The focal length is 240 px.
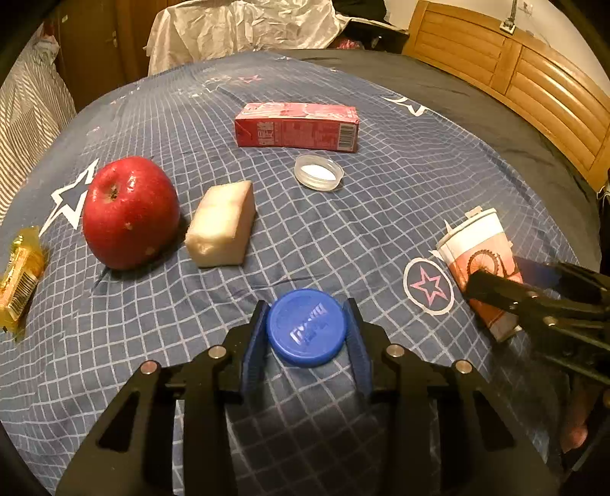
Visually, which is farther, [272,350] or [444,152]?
[444,152]

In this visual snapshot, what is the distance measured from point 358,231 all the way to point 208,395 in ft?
0.430

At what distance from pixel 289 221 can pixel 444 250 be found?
4.33 inches

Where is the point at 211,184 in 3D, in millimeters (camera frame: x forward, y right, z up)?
(180, -80, 59)

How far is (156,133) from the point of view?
0.804ft

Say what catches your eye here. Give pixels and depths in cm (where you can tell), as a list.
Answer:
- yellow wrapper (19, 275)
- blue checked bedspread (381, 213): 17.0 cm
- wooden headboard (525, 68)
- pale sponge block (223, 228): 11.8 cm
- red carton (297, 126): 20.2 cm
- clear lid (318, 171)

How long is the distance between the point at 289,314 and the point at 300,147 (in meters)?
0.178

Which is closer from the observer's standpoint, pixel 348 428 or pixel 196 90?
pixel 348 428

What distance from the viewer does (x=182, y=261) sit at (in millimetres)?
133

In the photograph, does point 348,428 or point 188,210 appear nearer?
point 348,428

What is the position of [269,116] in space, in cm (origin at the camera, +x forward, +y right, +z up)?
(19.8, -3.6, 13.3)

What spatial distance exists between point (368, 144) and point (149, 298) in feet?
0.825

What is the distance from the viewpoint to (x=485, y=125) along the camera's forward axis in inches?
15.15

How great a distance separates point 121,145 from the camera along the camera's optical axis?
232mm

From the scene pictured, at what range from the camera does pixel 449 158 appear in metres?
0.245

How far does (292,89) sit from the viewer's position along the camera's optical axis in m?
0.347

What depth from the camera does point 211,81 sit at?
1.328 ft

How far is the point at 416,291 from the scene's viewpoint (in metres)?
0.130
